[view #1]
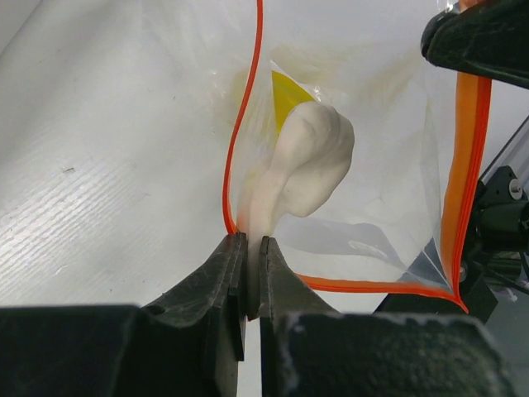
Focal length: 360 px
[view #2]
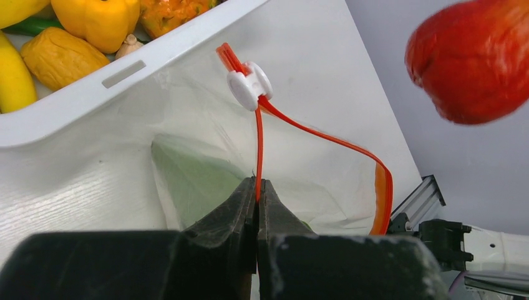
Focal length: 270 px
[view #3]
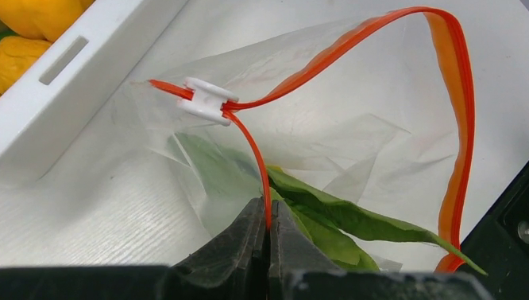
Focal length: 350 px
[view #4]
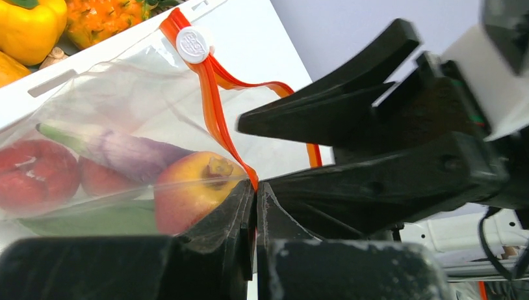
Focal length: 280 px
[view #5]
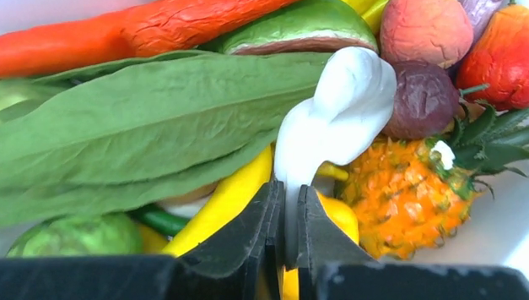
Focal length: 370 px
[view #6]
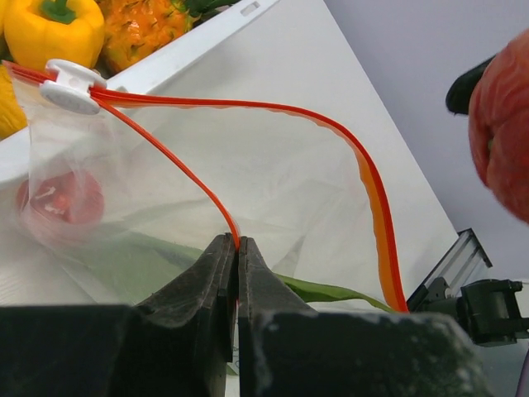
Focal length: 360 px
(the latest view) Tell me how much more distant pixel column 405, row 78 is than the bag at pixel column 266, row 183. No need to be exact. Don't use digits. Thirty centimetres
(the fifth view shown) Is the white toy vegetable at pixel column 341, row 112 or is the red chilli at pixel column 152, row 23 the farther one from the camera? The red chilli
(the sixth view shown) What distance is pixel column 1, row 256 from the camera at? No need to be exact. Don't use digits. Twenty-eight centimetres
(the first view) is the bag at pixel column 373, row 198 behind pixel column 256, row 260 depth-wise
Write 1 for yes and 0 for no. 1
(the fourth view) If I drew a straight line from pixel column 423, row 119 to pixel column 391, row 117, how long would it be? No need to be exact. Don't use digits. Two centimetres
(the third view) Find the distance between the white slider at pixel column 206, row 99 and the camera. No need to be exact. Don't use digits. Fifteen centimetres
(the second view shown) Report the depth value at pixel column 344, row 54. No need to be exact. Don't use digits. Sixty-six centimetres
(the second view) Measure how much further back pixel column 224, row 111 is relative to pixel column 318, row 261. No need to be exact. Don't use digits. Thirty-nine centimetres
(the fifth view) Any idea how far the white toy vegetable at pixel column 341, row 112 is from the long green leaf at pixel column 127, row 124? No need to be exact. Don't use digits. Twelve centimetres
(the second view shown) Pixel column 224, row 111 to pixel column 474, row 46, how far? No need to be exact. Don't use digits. Thirty-five centimetres
